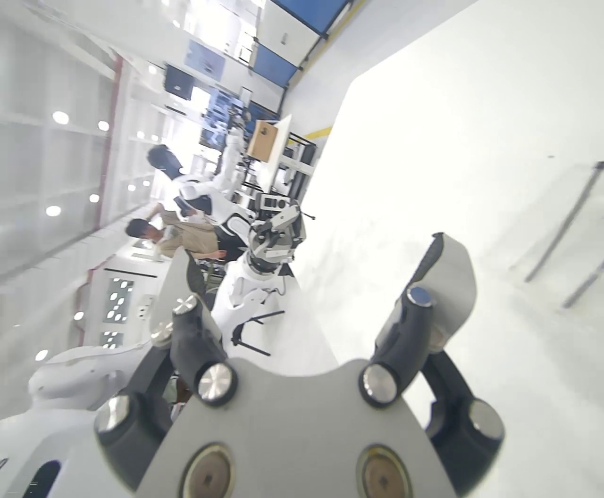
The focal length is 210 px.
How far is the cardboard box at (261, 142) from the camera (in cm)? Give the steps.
True size ≈ 30.9 cm
Opposite edges: (256, 159), (268, 123)
Apparent size = √((268 − 256)² + (159 − 123)²) = 38 px
Depth = focal length × true size ÷ apparent size = 210 × 30.9 ÷ 38 = 170.8 cm
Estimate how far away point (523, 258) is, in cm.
18.9
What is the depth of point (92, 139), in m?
3.689
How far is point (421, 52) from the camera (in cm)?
36.8
